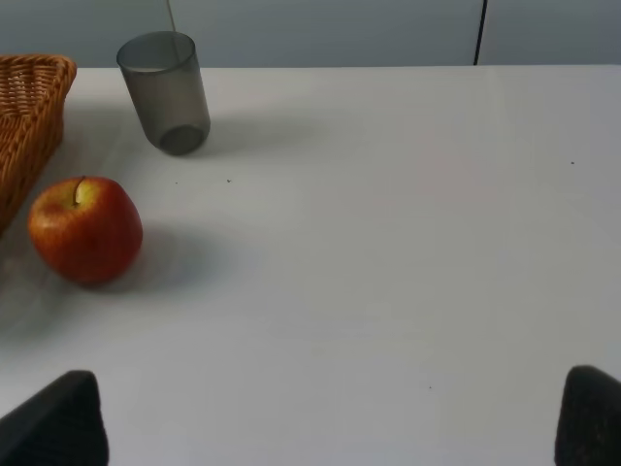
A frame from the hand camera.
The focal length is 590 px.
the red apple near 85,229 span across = 8 centimetres
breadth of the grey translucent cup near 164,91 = 6 centimetres
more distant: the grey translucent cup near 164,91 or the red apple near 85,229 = the grey translucent cup
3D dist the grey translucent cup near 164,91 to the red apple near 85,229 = 16 centimetres
